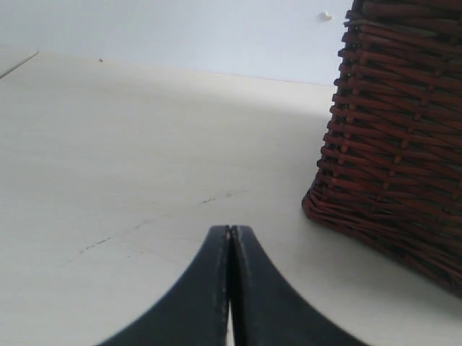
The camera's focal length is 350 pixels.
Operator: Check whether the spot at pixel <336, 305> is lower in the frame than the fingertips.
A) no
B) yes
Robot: B)
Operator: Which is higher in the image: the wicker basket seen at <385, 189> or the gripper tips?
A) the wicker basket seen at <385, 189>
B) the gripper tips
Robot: A)
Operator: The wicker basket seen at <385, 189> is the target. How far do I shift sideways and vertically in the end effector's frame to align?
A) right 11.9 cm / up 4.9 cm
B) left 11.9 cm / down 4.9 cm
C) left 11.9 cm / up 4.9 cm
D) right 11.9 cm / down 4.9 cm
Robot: D)
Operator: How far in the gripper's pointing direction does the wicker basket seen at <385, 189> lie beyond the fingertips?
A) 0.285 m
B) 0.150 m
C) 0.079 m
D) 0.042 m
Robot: B)
